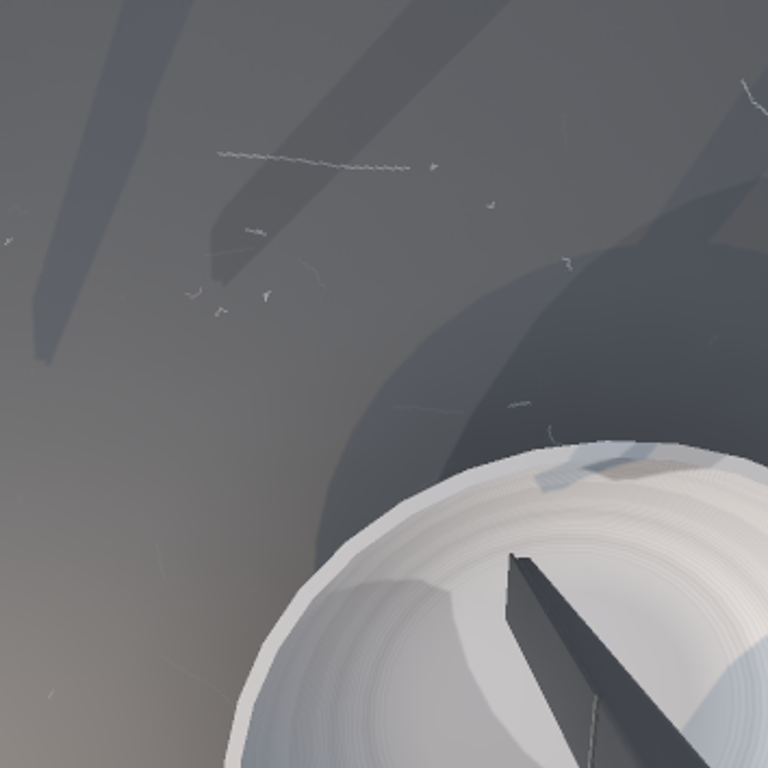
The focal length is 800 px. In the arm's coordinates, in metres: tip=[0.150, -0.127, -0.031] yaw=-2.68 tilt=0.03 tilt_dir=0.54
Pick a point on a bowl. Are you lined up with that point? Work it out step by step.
Bowl: at (465, 766)
Spot straight below the gripper: (228, 510)
Gap right in the image ~ 0.055 m
Gap up in the image ~ -0.058 m
Image right, in the arm's axes = (cos(yaw), sin(yaw)) = (cos(-2.68), sin(-2.68)) = (-0.895, -0.445)
Image up, in the arm's axes = (-sin(yaw), cos(yaw)) = (0.445, -0.895)
Move = gap right * image right + gap up * image up = 0.055 * (-0.895, -0.445) + (-0.058) * (0.445, -0.895) = (-0.075, 0.027) m
Goal = tip + move = (0.150, -0.127) + (-0.075, 0.027) = (0.075, -0.100) m
Distance to move = sqrt((-0.075)**2 + 0.027**2) = 0.080 m
Lined up (within 0.02 m)? 0.080 >= 0.02, so no
